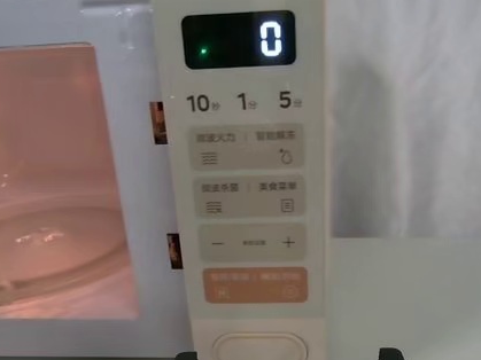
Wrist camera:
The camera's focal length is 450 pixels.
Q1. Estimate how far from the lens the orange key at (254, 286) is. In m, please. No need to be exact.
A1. 0.26 metres

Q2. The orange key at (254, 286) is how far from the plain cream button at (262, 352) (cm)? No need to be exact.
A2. 5 centimetres

